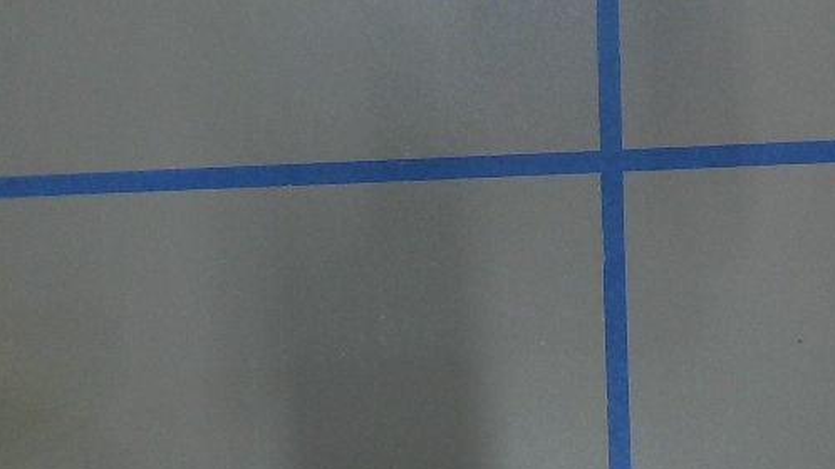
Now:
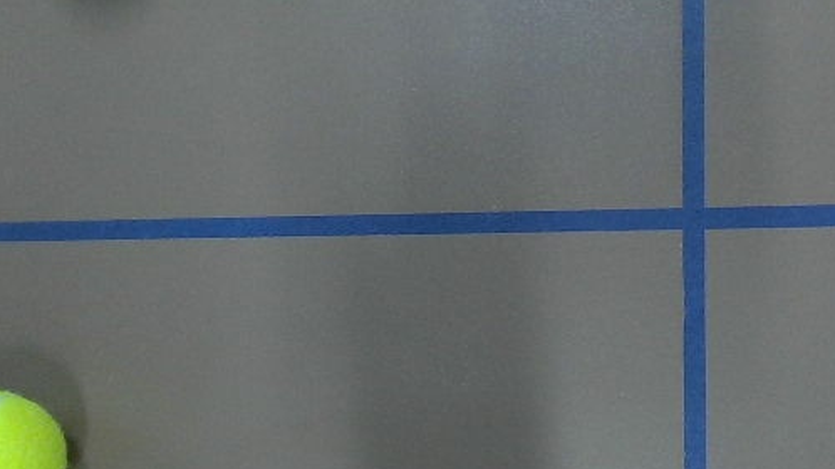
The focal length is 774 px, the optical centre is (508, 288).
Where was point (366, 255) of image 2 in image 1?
[276, 207]
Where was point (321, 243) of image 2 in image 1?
[228, 196]
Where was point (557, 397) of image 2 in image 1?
[477, 348]
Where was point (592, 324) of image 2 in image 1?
[511, 272]
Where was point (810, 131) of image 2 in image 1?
[726, 69]
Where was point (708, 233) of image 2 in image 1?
[626, 176]
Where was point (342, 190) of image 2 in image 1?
[249, 139]
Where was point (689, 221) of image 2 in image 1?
[608, 164]
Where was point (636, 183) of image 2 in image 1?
[552, 126]
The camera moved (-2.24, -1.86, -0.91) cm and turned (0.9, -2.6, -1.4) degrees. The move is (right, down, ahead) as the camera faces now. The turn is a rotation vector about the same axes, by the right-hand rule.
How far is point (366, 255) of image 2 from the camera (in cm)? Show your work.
Match in image 1: (276, 207)
Lens distortion: small
Corrected for the turn = (276, 207) rotated by (-0.9, 2.6, 1.4) degrees = (316, 215)
Parallax in x = 316 - 366 = -50 px
Pixels from centre = 316 - 508 = -192 px
Depth = (focal length · move right - pixels from centre · move ahead) / parallax = (774 · (-2.24) - (-192) · (-0.91)) / (-50) = (-1733.76 - 174.72) / (-50) = -1908.48 / (-50) = 38.2 cm
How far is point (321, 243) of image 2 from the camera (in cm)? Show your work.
Match in image 1: (228, 196)
Lens distortion: small
Corrected for the turn = (228, 196) rotated by (-0.9, 2.6, 1.4) degrees = (270, 203)
Parallax in x = 270 - 321 = -51 px
Pixels from centre = 270 - 508 = -238 px
Depth = (focal length · move right - pixels from centre · move ahead) / parallax = (774 · (-2.24) - (-238) · (-0.91)) / (-51) = (-1733.76 - 216.58) / (-51) = -1950.34 / (-51) = 38.2 cm
